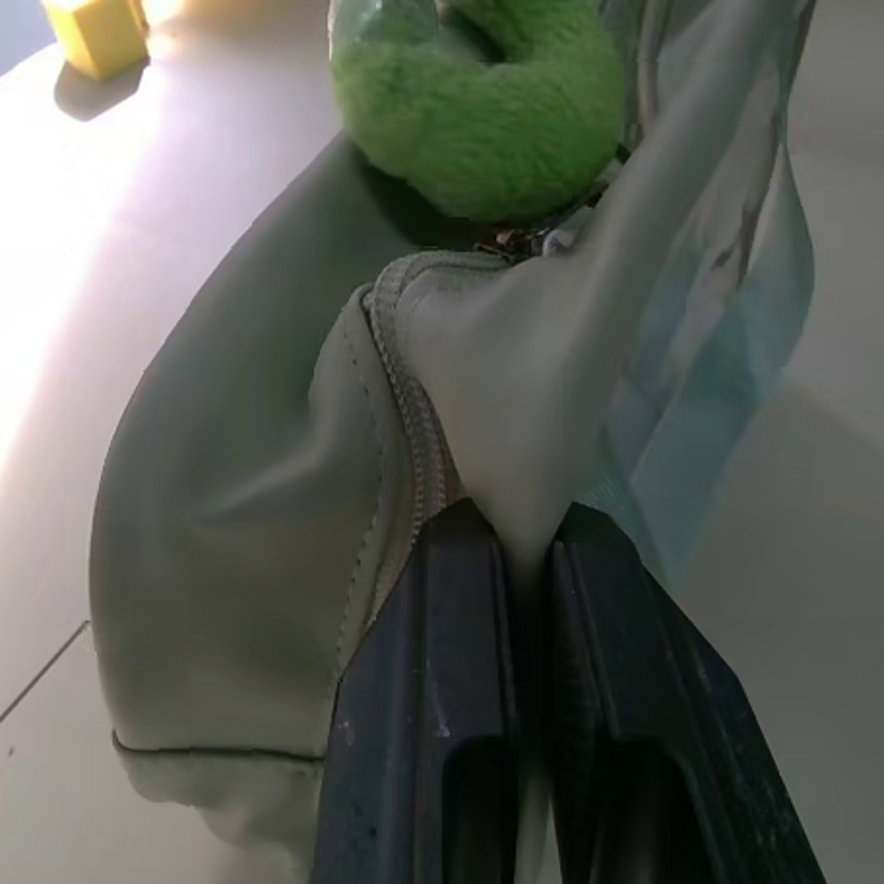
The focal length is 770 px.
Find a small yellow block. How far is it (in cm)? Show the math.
Pixel: (97, 30)
Edges: (59, 40), (146, 40)
Span in pixels = 146 − 59 = 87 px
True span ≈ 5.5 cm
Depth = focal length × true span / span in pixels = 770 × 5.5 / 87 = 48.7 cm
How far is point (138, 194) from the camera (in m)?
0.414
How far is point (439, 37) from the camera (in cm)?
13.2
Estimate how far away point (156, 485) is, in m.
0.104
